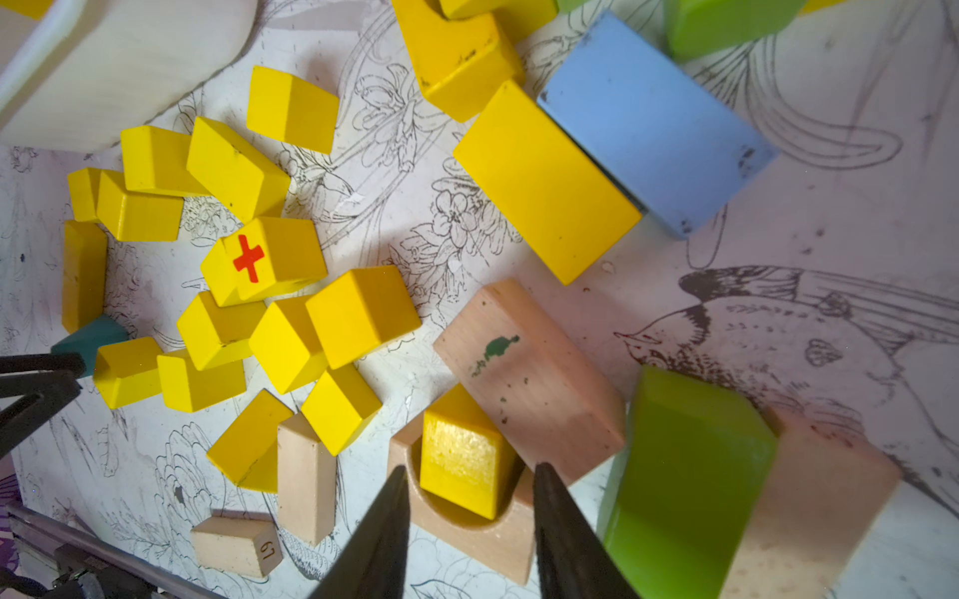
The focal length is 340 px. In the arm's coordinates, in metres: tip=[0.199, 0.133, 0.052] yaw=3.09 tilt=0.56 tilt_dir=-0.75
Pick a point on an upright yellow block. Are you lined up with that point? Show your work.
Upright yellow block: at (462, 450)
Going straight down, the gripper lands at: (496, 452)
Error right in the image ≈ -0.012 m
Error up in the image ≈ -0.003 m
Image right, in the arm's axes = (cos(yaw), sin(yaw)) = (cos(3.09), sin(3.09)) = (-0.999, 0.052)
Image up, in the arm's axes = (-sin(yaw), cos(yaw)) = (-0.052, -0.999)
Move = error right · image right + error up · image up = -0.012 · (-0.999, 0.052) + (-0.003) · (-0.052, -0.999) = (0.012, 0.002) m
New position = tip + move = (0.199, 0.133) + (0.012, 0.002) = (0.211, 0.135) m
Distance to move = √(0.012² + 0.002²) = 0.012 m
Lined up (within 0.02 m)? 0.012 < 0.02, so yes
